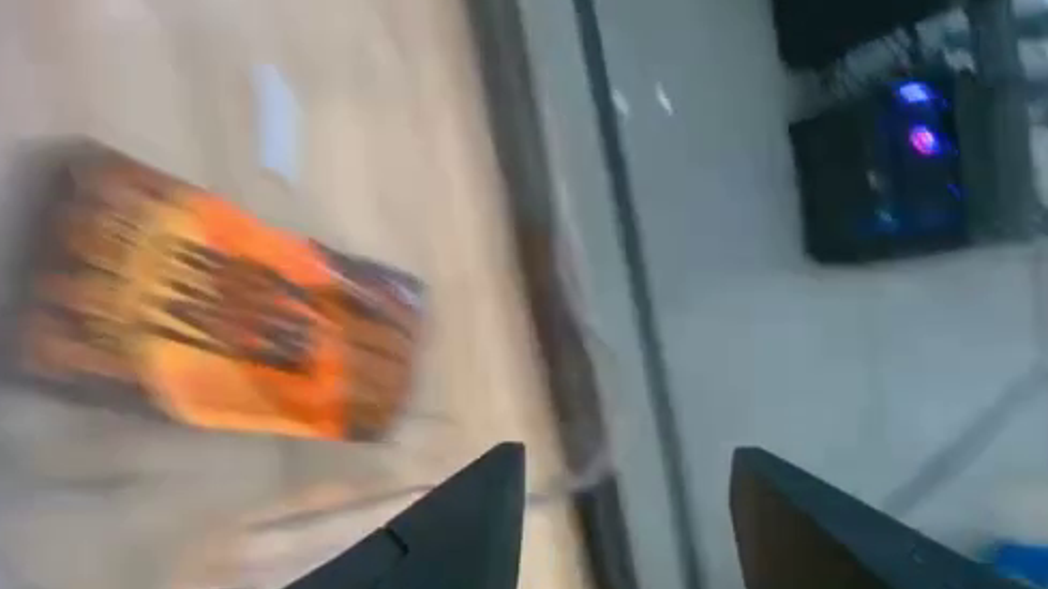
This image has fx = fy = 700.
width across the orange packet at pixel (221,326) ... 7 centimetres
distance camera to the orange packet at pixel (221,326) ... 22 centimetres
